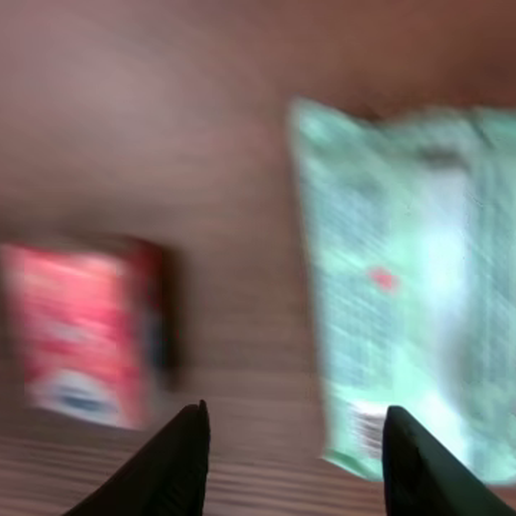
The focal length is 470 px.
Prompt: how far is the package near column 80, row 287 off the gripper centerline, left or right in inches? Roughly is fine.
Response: Left: 3 inches.

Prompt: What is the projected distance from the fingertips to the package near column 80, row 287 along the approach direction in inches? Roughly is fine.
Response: 3 inches.

